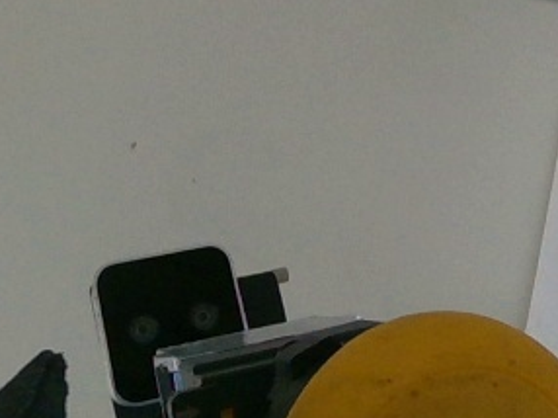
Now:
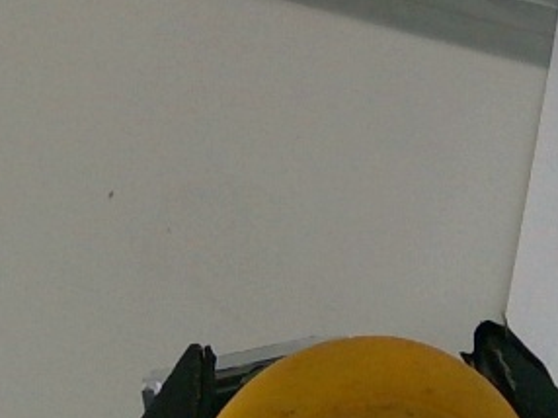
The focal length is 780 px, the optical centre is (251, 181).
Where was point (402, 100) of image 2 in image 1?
[431, 43]
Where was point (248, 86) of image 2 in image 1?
[273, 32]
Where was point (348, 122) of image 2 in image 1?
[375, 66]
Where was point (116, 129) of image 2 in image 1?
[138, 79]
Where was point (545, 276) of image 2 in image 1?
out of view
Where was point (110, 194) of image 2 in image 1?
[134, 145]
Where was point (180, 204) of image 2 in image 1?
[205, 153]
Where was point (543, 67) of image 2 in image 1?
out of view
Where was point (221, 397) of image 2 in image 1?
on the gripper
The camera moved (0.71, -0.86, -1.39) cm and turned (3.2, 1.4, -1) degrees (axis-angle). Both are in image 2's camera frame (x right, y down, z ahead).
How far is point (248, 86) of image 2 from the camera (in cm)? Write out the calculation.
In image 1: (273, 32)
Lens distortion: small
With the camera's turn undone = (273, 32) rotated by (-3.2, -1.4, 1) degrees = (256, 77)
Disparity in y = 77 - 86 = -9 px, too small to triangulate
Depth by eye ≈ 79.8 cm
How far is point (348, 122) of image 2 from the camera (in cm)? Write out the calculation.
In image 1: (375, 66)
Lens distortion: small
With the camera's turn undone = (375, 66) rotated by (-3.2, -1.4, 1) degrees = (356, 113)
Disparity in y = 113 - 122 = -9 px, too small to triangulate
Depth by eye ≈ 80.2 cm
